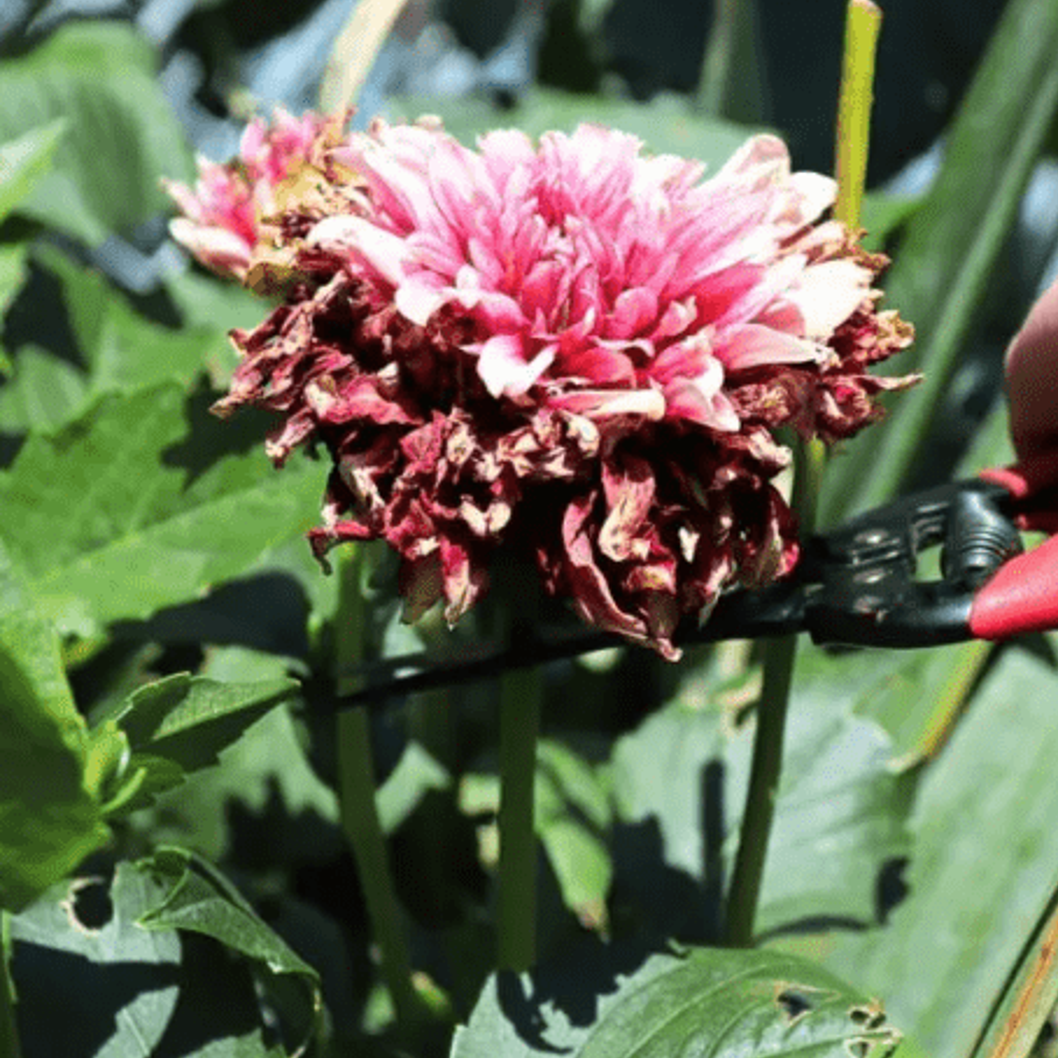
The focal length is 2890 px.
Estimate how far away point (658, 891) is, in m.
0.464
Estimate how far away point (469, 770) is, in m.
0.542
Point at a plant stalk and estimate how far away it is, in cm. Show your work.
Position in the image: (800, 499)
Opposite edges: (737, 947), (870, 3)
Apparent size = √((870 - 737)² + (947 - 3)²) = 953 px
Physical size ≈ 13.5 cm
Distance = focal length × physical size / apparent size = 2890 × 13.5 / 953 = 40.9 cm
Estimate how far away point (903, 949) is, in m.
0.514
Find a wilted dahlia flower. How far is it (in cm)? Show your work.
Position in the image: (562, 362)
Opposite edges: (236, 334), (903, 381)
Apparent size = √((903 - 236)² + (381 - 334)²) = 669 px
Physical size ≈ 8.3 cm
Distance = focal length × physical size / apparent size = 2890 × 8.3 / 669 = 35.9 cm
